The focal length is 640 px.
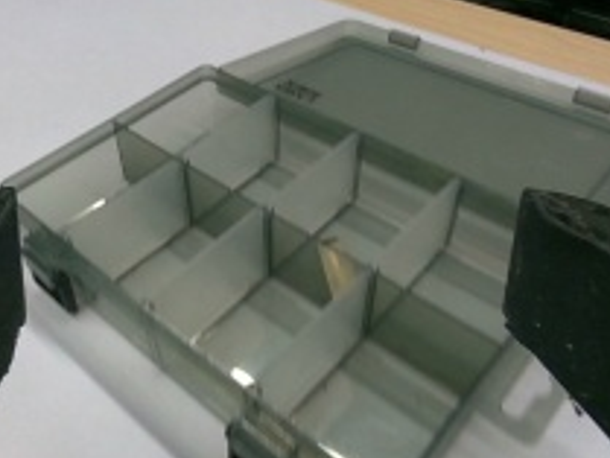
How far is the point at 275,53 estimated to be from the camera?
371 millimetres

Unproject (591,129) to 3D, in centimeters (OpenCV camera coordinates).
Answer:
(14.6, -5.2, 35.0)

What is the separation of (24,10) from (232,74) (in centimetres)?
24.3

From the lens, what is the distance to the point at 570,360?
0.090 metres

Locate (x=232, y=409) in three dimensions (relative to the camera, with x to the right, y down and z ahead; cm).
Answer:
(-2.4, 5.9, 21.0)

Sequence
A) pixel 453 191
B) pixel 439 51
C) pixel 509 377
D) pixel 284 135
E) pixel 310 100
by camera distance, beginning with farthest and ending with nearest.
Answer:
pixel 439 51
pixel 310 100
pixel 284 135
pixel 453 191
pixel 509 377

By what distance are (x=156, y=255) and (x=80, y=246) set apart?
4.6cm

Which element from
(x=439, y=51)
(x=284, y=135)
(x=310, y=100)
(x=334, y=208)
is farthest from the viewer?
(x=439, y=51)

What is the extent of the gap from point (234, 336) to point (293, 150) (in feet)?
0.362

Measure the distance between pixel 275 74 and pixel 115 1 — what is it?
0.190 meters

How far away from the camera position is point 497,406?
0.660ft

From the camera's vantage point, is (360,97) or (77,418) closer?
(77,418)

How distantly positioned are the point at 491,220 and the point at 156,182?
139 millimetres

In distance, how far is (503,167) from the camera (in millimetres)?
326

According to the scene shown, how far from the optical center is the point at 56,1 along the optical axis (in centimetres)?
47.1

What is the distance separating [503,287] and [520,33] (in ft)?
0.876

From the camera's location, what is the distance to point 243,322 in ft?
0.854

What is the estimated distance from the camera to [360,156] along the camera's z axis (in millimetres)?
293

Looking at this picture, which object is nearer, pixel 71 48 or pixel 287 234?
pixel 287 234

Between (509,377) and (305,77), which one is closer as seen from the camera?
(509,377)

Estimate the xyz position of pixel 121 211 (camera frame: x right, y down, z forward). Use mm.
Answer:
(-76, -7, 254)

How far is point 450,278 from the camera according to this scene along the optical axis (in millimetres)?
281

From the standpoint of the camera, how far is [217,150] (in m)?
0.289
